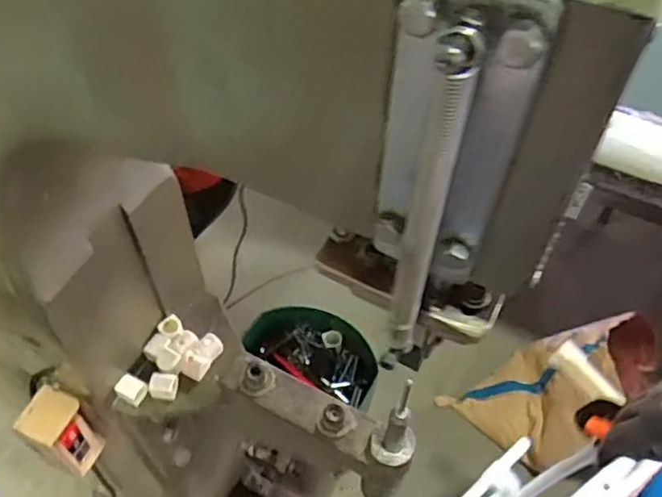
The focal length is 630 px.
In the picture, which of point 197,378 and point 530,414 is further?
point 530,414

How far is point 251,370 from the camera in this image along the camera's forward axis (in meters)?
0.558

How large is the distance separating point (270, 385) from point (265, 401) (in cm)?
1.4

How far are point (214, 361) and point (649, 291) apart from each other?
67.15 inches

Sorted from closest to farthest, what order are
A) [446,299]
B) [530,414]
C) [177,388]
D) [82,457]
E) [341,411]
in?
[446,299]
[341,411]
[177,388]
[82,457]
[530,414]

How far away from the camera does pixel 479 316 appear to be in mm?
254

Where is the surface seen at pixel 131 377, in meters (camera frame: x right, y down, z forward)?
(-0.189, 0.122, 0.589)

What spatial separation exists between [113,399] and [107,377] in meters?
0.022

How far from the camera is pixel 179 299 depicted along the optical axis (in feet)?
2.113

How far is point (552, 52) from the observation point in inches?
5.89

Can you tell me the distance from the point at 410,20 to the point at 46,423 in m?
0.562

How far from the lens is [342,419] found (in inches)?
21.02

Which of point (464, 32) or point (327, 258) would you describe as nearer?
point (464, 32)

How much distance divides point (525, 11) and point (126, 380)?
1.753ft

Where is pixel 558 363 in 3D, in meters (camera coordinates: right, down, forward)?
(0.274, 0.139, 0.754)

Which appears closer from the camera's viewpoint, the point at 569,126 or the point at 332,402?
the point at 569,126

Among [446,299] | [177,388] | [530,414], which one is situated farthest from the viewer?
[530,414]

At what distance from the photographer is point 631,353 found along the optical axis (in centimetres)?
129.7

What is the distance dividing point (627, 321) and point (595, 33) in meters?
1.325

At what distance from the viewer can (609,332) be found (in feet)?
4.245

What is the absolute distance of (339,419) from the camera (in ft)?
1.749

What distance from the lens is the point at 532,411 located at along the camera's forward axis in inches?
57.06

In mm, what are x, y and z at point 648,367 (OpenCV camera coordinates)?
(658, 246, 1296)
